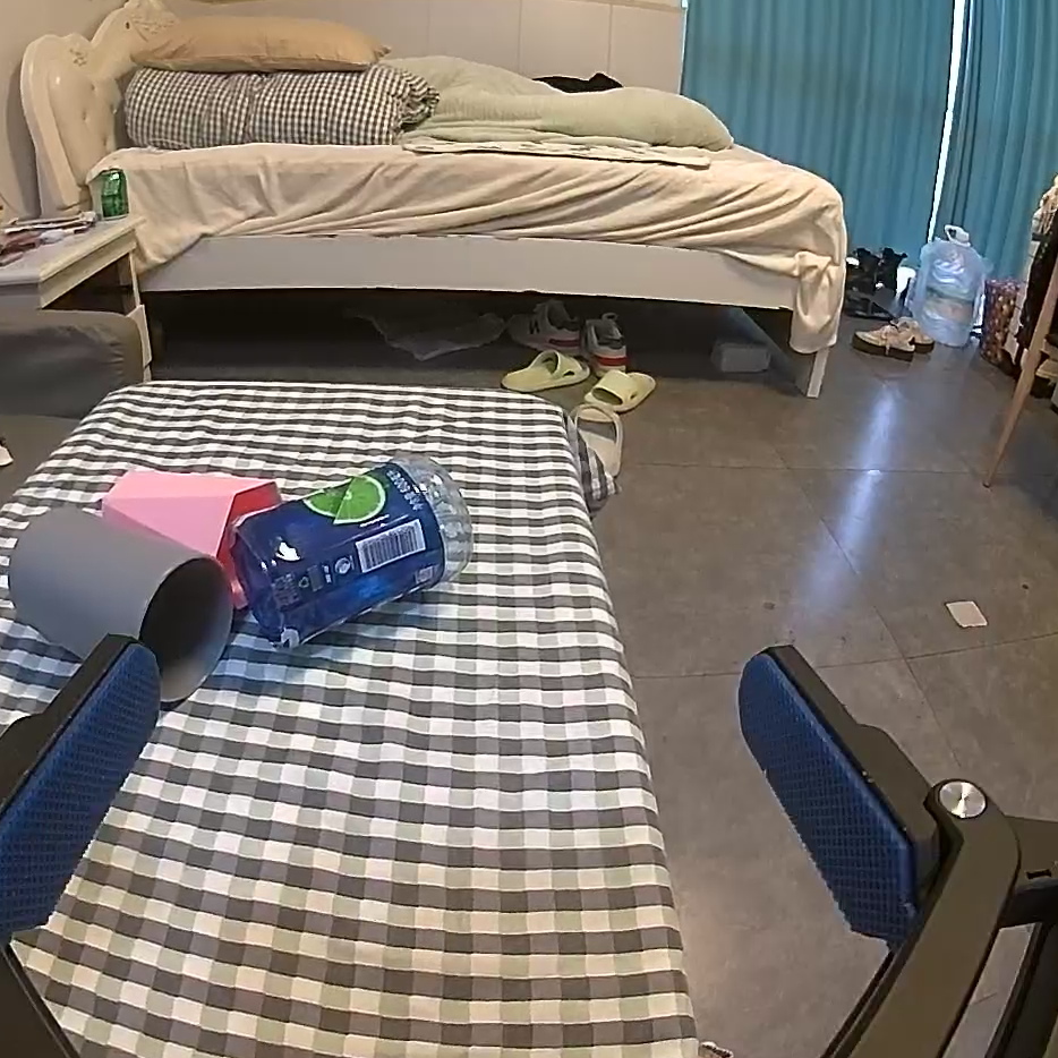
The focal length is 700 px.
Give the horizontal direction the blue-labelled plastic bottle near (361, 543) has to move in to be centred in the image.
right
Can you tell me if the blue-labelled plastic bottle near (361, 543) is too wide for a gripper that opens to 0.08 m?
no
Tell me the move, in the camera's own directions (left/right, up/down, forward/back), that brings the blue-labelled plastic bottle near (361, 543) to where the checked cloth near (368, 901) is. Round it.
right by 0.01 m / down by 0.12 m / back by 0.10 m
